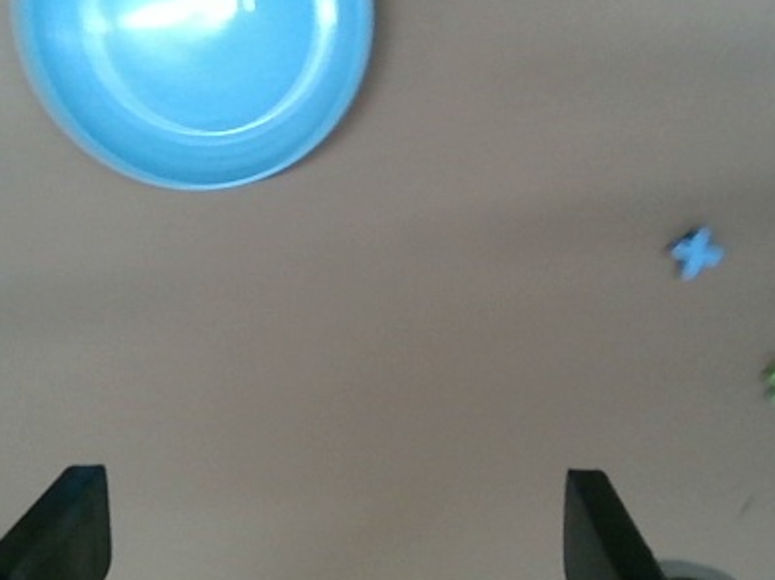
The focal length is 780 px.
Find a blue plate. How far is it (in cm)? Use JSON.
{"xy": [194, 0], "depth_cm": 45.2}
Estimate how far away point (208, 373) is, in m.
0.515
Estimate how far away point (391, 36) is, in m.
0.460
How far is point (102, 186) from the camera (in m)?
0.485
